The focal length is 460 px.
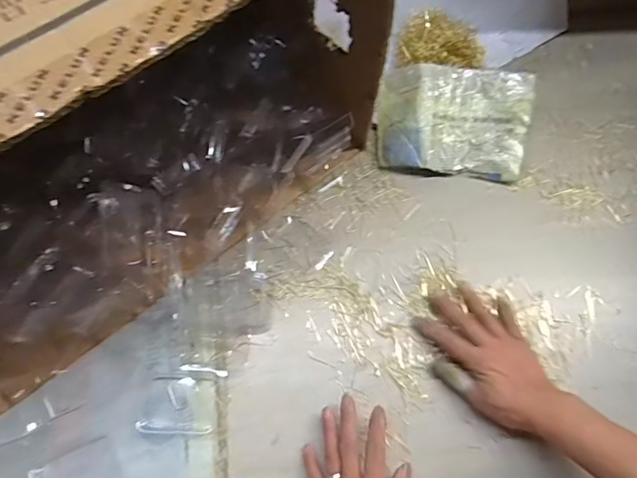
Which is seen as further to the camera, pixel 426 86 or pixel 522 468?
pixel 426 86

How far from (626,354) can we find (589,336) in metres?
0.04

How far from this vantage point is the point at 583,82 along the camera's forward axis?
0.70m

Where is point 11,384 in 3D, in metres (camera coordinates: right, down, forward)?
(-0.327, 0.155, 0.492)

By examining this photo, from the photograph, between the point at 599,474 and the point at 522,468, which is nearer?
the point at 599,474

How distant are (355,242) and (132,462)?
13.41 inches

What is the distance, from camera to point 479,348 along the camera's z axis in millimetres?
495

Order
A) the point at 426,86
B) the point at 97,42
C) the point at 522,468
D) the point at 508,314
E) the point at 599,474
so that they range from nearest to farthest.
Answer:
1. the point at 97,42
2. the point at 599,474
3. the point at 522,468
4. the point at 508,314
5. the point at 426,86

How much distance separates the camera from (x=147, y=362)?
0.51 meters

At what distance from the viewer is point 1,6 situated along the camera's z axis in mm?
276

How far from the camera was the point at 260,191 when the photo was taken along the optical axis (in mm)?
563

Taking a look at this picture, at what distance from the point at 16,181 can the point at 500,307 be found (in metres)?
0.59

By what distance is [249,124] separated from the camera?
53.8 centimetres

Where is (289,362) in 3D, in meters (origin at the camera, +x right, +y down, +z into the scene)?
(-0.033, 0.138, 0.514)

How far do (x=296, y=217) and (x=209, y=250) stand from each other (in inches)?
4.61

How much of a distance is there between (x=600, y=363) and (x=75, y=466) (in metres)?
0.57

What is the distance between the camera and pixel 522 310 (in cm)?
54.1

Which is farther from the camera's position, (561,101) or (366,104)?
(561,101)

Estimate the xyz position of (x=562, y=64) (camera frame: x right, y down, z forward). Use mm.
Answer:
(383, -274, 725)

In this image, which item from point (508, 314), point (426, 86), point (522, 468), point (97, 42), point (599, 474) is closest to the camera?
point (97, 42)

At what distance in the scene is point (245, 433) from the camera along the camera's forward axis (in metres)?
0.48

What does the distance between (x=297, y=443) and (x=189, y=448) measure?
4.43 inches

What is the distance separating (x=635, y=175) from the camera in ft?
2.05
